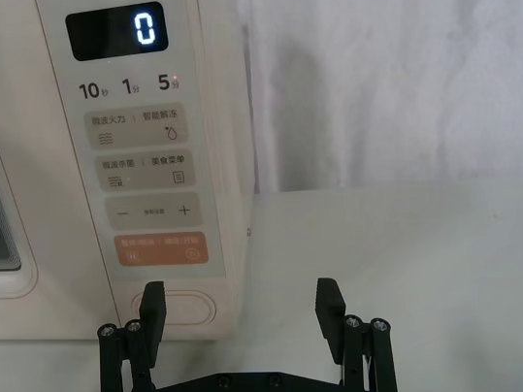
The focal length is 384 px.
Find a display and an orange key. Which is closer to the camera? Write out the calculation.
Display: pixel (117, 31), depth ≈ 19.4 cm
Orange key: pixel (162, 247), depth ≈ 23.7 cm
Comparison: 19.4 < 23.7
Closer: display
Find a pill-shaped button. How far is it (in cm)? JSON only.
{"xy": [180, 305], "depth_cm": 25.2}
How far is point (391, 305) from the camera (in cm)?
29.2
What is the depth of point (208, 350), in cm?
27.1
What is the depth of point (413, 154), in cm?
54.8
